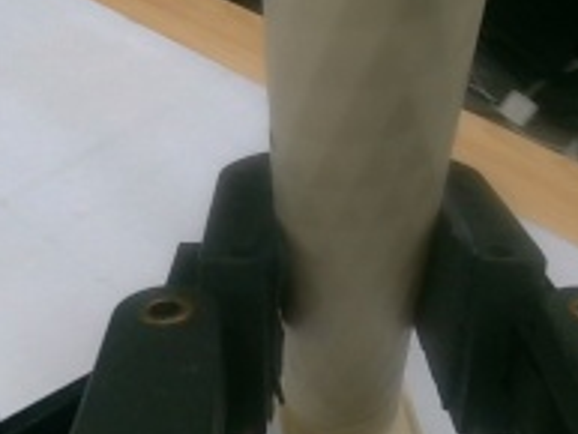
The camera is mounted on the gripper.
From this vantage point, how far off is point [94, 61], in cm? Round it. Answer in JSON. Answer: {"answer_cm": 35}
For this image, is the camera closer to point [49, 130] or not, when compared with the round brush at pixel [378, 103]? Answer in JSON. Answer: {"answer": false}
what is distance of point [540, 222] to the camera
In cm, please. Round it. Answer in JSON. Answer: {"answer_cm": 33}
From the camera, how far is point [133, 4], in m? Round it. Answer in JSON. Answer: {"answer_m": 0.43}
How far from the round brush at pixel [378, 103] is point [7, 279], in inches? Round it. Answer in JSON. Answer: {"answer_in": 8}
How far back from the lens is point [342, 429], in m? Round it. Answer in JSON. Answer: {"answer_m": 0.13}
